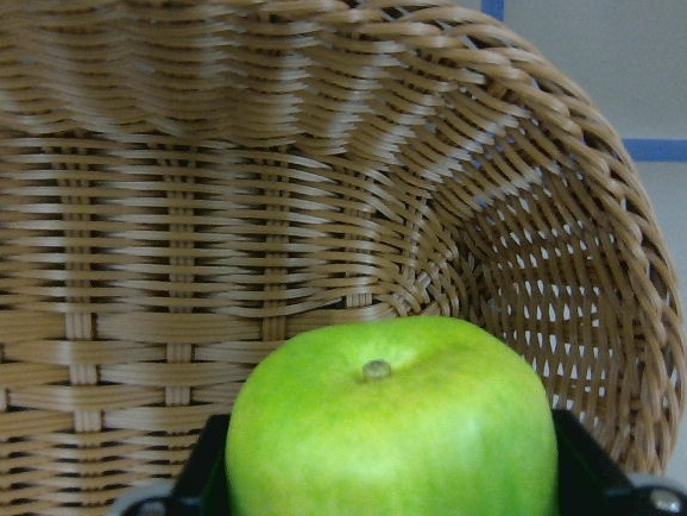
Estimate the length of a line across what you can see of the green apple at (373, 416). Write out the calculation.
Actual size: about 7.7 cm
Opposite edges: (232, 416), (550, 416)
Size in the image = 550 - 232 = 318 px
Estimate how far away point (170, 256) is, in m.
0.20
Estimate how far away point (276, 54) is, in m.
0.17
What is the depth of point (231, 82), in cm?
17.3
